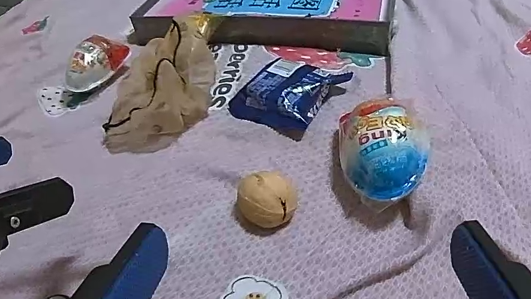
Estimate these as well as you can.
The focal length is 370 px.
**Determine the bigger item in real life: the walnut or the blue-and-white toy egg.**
The blue-and-white toy egg

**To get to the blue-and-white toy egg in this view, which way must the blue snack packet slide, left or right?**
Right

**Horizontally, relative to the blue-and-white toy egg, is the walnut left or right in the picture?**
Left

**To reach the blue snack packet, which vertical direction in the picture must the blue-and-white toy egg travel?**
Up

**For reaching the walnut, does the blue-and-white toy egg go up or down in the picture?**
Down

